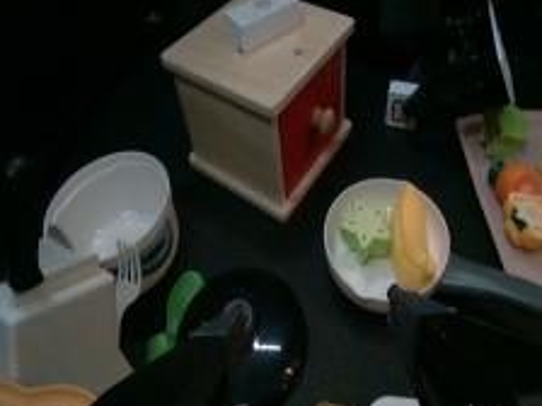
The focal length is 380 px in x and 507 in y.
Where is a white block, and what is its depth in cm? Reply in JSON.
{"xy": [252, 25], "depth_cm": 37.4}
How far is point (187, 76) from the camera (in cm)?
37.9
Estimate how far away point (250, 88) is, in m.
0.35
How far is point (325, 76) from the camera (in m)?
0.40
